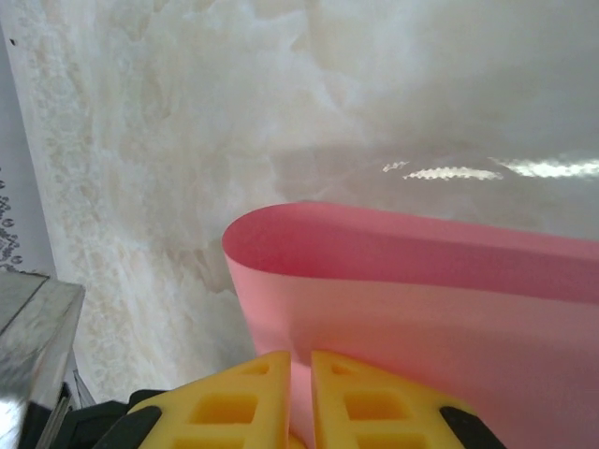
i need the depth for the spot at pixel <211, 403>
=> 70 millimetres.
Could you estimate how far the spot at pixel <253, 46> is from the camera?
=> 118 millimetres.
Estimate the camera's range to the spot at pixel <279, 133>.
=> 117 millimetres.
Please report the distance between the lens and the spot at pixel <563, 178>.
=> 63 millimetres.
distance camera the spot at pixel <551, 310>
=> 61 millimetres.
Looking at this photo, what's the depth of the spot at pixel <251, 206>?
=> 136 millimetres.
